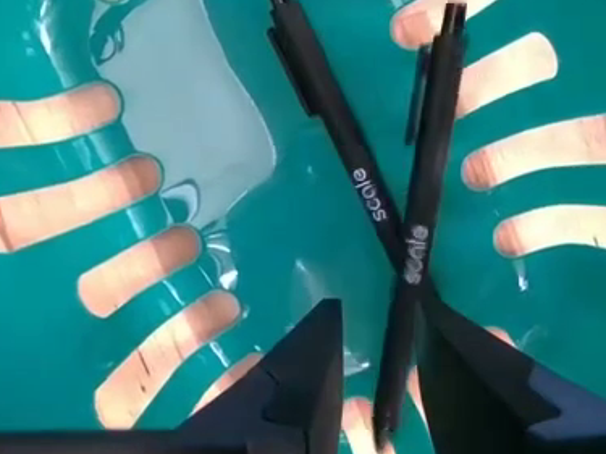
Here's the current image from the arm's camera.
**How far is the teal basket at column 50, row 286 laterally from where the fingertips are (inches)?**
left: 3.3

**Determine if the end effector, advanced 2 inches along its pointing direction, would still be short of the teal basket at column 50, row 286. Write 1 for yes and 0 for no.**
0

